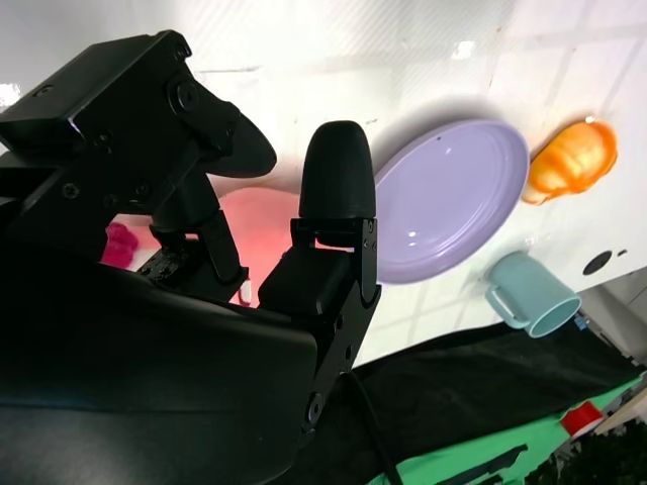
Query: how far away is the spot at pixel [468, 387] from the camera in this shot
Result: Roughly 91.8 cm from the viewpoint.
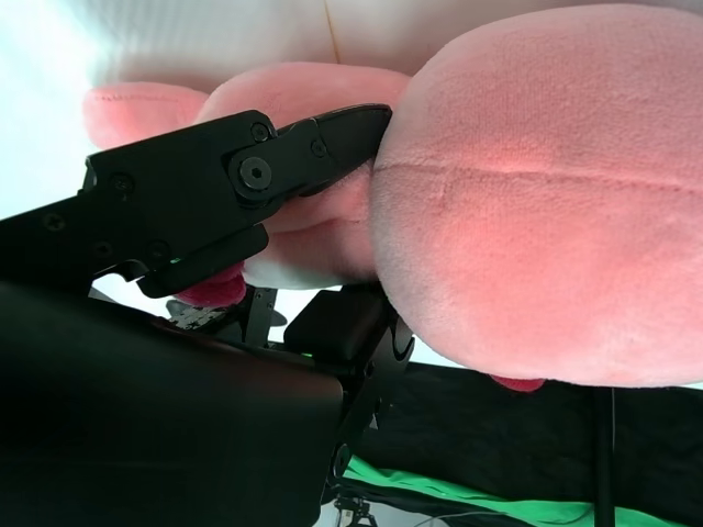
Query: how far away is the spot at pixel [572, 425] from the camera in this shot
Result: Roughly 70.2 cm from the viewpoint.
